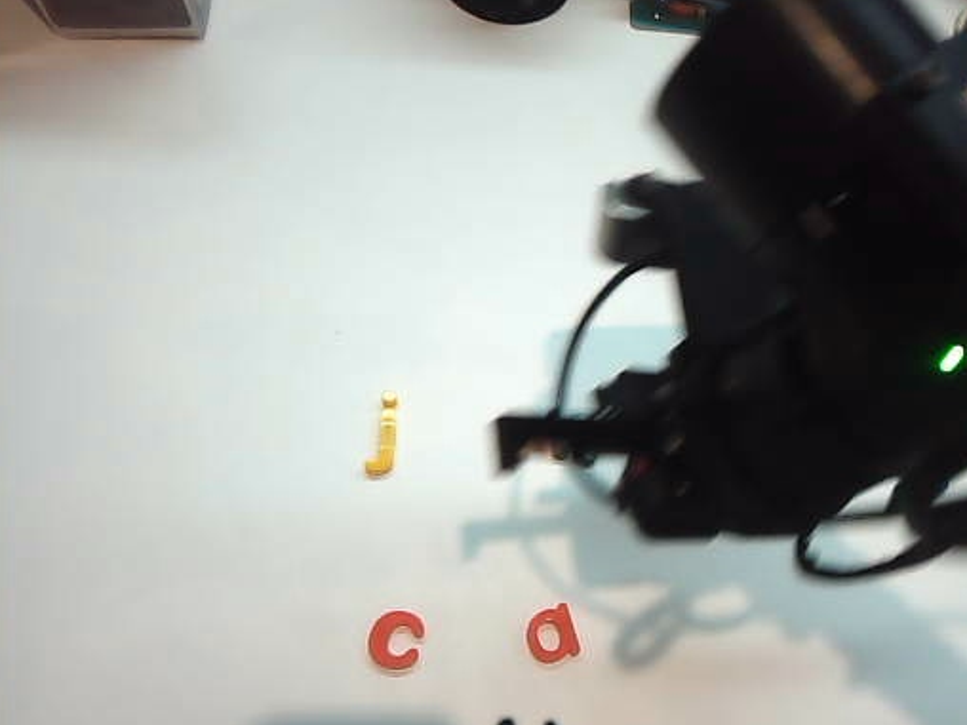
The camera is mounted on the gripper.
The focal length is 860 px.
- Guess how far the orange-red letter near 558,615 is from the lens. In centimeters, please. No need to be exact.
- Approximately 38 centimeters.
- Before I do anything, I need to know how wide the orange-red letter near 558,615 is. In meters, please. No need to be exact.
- Approximately 0.02 meters.
